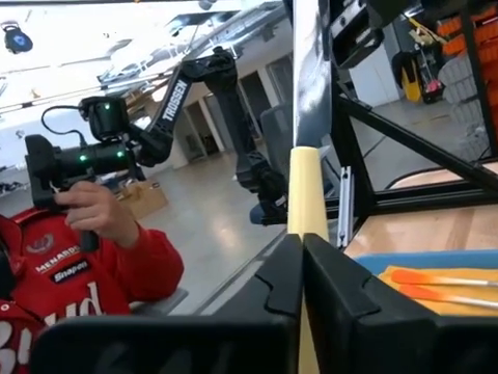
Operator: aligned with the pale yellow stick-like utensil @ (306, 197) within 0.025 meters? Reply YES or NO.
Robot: YES
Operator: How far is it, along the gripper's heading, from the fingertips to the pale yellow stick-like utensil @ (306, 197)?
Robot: 0.007 meters
